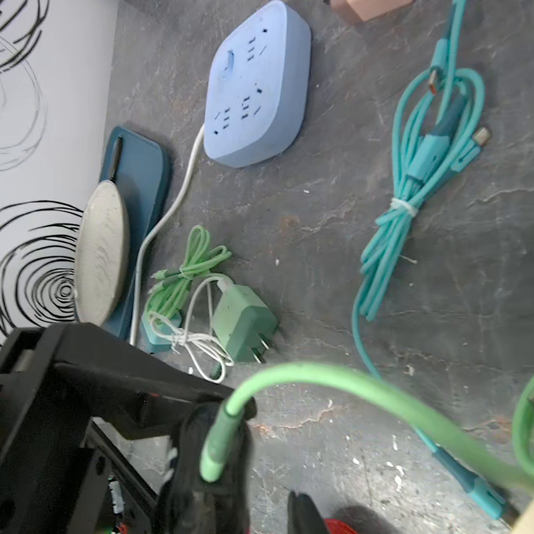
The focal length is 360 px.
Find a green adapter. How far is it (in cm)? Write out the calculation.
Location: (245, 320)
Edge pixels: (219, 300), (265, 350)
Span in pixels = √((265 − 219)² + (350 − 300)²) = 68 px
Real span ≈ 5.1 cm
Distance = focal length × real span / span in pixels = 360 × 5.1 / 68 = 27.0 cm
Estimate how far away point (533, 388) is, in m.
0.132
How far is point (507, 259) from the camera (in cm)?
16.8
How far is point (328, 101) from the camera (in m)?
0.257
